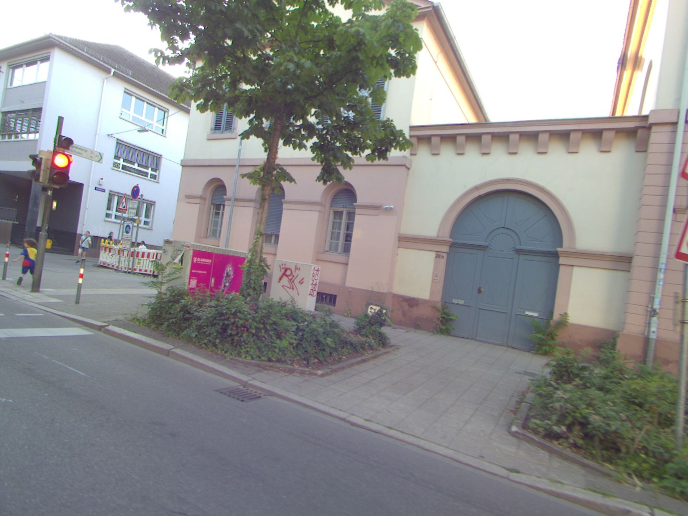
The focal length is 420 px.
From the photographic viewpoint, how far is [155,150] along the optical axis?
2757cm

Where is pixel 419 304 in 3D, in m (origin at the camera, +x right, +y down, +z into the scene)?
(2.09, 1.24, 11.94)

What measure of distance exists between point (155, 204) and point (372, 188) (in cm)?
2056

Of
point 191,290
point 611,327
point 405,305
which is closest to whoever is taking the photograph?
point 191,290

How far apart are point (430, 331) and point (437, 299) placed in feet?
2.81

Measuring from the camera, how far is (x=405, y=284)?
12.2 meters

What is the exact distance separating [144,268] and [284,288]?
9.86m

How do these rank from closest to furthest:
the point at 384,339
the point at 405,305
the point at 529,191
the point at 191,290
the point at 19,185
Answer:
1. the point at 191,290
2. the point at 384,339
3. the point at 529,191
4. the point at 405,305
5. the point at 19,185

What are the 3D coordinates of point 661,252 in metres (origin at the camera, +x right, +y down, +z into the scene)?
(6.65, -0.11, 9.30)

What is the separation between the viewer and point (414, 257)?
12200mm

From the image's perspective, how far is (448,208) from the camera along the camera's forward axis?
1184 centimetres

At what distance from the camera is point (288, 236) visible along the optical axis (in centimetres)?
1379

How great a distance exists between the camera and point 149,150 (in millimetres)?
27152

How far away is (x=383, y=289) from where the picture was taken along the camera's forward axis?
1207cm

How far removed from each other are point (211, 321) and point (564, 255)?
8341mm

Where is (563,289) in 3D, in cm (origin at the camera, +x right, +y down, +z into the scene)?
(523, 73, 1042)

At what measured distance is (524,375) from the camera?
8.12 m

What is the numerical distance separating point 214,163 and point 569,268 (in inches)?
470

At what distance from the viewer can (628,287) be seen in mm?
9870

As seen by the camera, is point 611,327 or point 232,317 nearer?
point 232,317

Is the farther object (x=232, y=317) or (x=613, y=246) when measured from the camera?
(x=613, y=246)

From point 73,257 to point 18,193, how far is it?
6.87 m

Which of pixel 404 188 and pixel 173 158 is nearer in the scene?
pixel 404 188
